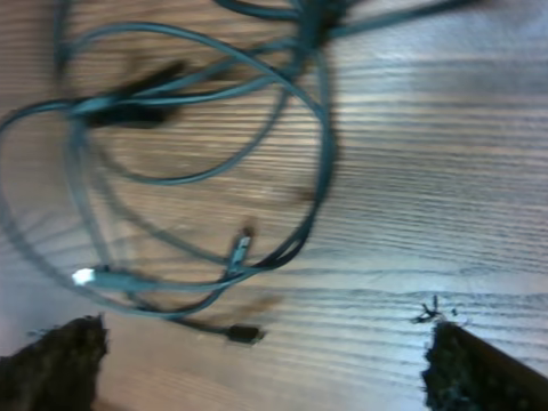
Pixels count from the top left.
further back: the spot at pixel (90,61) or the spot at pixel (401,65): the spot at pixel (90,61)
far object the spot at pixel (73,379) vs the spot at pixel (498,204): the spot at pixel (498,204)
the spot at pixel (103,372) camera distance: 0.329 m
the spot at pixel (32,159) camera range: 0.277 m
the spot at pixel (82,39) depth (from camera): 0.223 m
